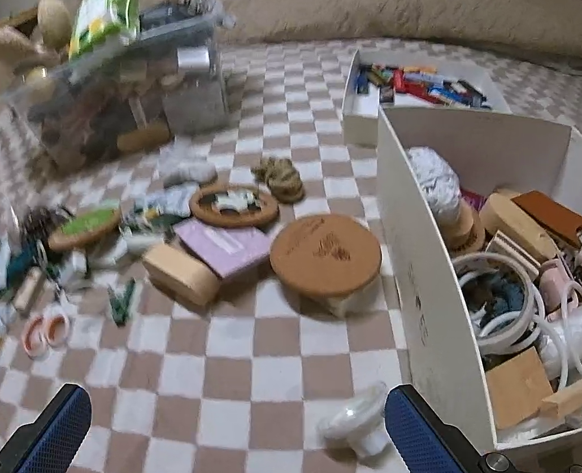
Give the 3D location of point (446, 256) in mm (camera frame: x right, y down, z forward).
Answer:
(91, 9, 190)

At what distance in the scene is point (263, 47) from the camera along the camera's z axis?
826 mm

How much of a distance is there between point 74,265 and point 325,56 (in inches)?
27.38

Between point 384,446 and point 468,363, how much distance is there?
9.4 cm

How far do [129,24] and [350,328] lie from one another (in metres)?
0.46

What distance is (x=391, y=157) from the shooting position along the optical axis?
0.30 m

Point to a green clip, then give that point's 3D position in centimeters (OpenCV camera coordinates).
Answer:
(123, 301), at (-16.2, 6.1, 30.8)

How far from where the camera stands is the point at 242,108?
0.58 meters

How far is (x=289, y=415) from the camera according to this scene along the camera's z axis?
232mm

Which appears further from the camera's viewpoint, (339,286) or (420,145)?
(420,145)

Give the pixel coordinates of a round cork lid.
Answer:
(325, 250)

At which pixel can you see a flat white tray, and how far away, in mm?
[365,107], 551 mm

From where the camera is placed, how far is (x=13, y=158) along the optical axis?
1.895 ft

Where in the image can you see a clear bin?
[123, 107]

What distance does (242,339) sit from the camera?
0.920 ft

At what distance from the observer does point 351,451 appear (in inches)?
8.24

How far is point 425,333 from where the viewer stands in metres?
0.23

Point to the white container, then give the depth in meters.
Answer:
(416, 260), 0.250 meters

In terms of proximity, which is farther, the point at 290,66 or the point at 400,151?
the point at 290,66

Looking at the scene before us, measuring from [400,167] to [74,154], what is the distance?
1.702ft

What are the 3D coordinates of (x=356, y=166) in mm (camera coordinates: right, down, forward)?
(85, -91, 443)
